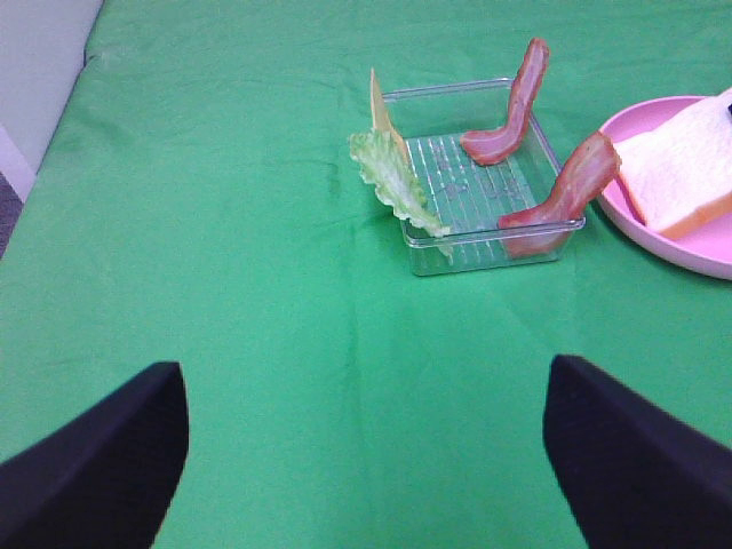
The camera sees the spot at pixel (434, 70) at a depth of 63.7 cm.
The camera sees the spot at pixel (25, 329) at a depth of 43.2 cm.
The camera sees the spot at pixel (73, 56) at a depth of 67.2 cm.
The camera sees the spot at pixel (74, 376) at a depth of 40.4 cm.
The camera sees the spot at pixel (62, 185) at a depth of 53.7 cm.
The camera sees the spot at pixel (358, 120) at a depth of 58.4 cm.
